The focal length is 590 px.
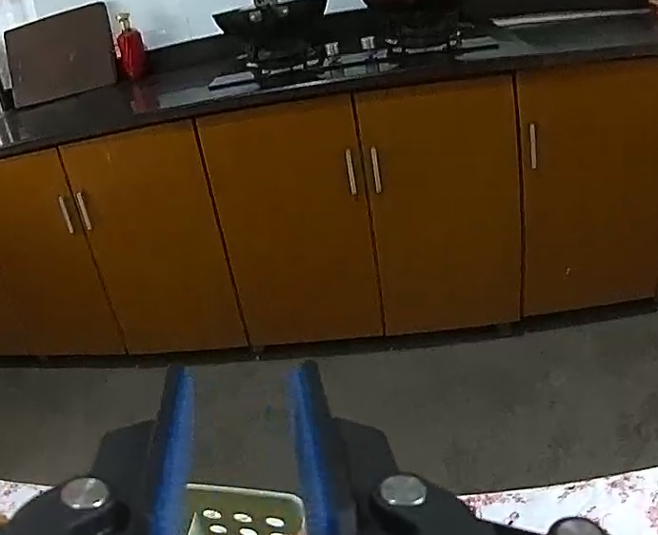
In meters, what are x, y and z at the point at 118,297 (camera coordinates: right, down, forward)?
(-0.587, 0.088, 1.566)

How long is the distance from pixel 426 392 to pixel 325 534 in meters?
1.40

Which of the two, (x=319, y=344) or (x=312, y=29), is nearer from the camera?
(x=312, y=29)

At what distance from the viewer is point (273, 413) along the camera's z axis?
145.8 centimetres

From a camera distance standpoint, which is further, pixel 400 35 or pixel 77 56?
pixel 77 56

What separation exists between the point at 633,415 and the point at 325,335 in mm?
840

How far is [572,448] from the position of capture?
1176 millimetres

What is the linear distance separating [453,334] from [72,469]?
1.09m

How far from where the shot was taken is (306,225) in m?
1.43

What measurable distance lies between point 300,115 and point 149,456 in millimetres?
1261

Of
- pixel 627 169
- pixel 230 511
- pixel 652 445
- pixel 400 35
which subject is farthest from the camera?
pixel 400 35

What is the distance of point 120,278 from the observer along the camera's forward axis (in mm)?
1533

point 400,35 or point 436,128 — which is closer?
point 436,128

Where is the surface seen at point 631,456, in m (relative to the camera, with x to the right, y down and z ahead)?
(0.674, 0.412, 1.114)

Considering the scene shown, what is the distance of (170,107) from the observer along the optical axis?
1.31m

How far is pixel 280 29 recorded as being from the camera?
4.504 ft

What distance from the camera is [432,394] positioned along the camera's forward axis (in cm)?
142.3

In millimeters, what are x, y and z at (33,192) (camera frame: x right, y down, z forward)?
(-786, -198, 1417)

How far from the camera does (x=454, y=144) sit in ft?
4.28

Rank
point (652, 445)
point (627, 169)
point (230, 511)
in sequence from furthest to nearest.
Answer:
point (627, 169) > point (652, 445) > point (230, 511)

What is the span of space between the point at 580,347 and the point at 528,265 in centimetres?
27.8

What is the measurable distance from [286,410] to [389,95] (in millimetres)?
808

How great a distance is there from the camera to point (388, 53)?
135.3cm
